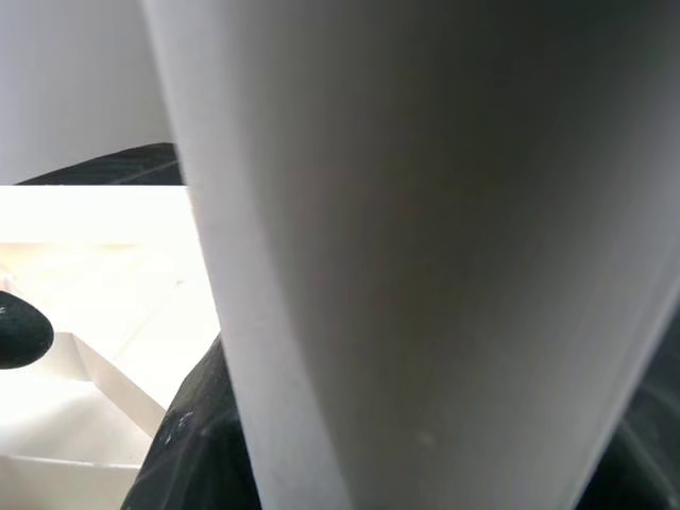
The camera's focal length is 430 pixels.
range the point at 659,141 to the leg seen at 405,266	2.9 centimeters
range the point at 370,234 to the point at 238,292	2.3 centimeters
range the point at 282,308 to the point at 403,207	2.1 centimeters
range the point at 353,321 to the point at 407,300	0.7 centimeters
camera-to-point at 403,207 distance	4.7 centimeters
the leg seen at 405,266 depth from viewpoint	4.9 centimeters
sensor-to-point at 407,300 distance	5.1 centimeters
